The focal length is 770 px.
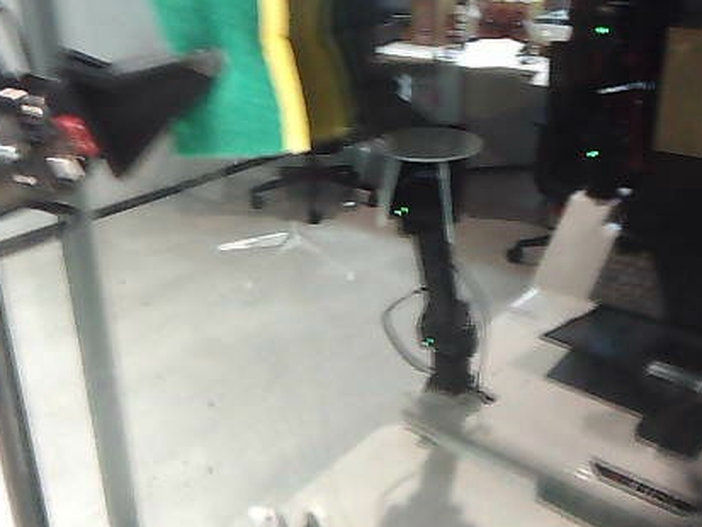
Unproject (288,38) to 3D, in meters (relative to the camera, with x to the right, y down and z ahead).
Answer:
(-0.032, -0.114, 0.386)

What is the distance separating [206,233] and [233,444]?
1642 mm

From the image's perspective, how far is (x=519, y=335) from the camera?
1320 millimetres

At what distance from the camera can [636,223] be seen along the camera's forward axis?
4.742 ft

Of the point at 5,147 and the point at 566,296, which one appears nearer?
the point at 5,147

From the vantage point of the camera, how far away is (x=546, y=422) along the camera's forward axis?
3.679 feet

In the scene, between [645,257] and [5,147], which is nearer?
[5,147]

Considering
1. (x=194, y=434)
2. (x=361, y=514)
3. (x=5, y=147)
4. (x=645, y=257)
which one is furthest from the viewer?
(x=194, y=434)

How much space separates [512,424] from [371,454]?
20.7cm

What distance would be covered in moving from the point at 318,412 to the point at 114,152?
2201 mm

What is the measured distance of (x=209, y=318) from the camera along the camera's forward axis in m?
3.070

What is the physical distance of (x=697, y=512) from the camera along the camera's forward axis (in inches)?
37.72

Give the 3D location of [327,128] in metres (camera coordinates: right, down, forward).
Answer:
(-0.013, -0.073, 0.411)

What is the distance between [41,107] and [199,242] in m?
3.433

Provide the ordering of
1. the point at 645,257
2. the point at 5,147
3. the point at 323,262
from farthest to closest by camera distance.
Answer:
the point at 323,262
the point at 645,257
the point at 5,147

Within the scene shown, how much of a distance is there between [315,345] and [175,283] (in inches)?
31.92

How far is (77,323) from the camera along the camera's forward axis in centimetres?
76.1

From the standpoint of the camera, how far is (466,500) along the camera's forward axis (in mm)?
1027

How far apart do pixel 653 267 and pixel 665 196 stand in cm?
17.0

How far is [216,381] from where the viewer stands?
105.71 inches

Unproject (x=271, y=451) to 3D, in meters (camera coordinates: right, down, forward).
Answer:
(-0.239, 0.561, 2.366)

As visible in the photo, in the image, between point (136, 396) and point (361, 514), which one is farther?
point (136, 396)

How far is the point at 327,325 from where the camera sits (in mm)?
3005
